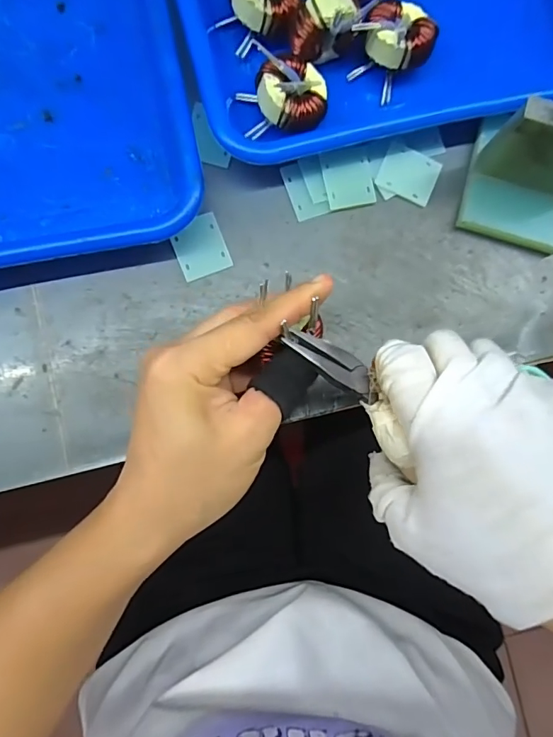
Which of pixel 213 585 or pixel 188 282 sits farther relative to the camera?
pixel 213 585

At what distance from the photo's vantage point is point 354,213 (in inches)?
11.01

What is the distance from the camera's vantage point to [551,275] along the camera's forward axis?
284 mm

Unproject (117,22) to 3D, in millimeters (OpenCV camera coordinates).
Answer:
(-94, -207, 278)

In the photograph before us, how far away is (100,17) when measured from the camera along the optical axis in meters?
0.279

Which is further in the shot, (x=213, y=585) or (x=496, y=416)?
(x=213, y=585)

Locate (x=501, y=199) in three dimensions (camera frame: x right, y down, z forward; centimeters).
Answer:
(13.7, -10.3, 27.5)

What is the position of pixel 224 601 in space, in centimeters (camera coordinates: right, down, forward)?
(-4.1, 18.6, 38.0)

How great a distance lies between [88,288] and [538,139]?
25.6 centimetres

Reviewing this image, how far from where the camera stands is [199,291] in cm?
27.4

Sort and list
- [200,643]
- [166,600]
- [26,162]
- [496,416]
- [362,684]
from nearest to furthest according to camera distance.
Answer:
[496,416] → [26,162] → [362,684] → [200,643] → [166,600]

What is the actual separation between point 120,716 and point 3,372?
0.247m

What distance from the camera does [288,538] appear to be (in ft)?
1.492

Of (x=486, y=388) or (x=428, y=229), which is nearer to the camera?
(x=486, y=388)

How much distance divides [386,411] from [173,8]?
0.248 m

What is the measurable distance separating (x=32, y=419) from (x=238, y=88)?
8.89 inches

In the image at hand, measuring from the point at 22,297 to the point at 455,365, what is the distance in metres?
0.238

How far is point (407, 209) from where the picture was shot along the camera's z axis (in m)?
0.282

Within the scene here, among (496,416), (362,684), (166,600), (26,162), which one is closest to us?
(496,416)

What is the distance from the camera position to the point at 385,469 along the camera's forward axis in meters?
0.215

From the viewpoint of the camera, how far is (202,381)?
19.7 centimetres

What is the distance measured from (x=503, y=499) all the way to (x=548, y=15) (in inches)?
12.02

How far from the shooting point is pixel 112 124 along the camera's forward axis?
275mm
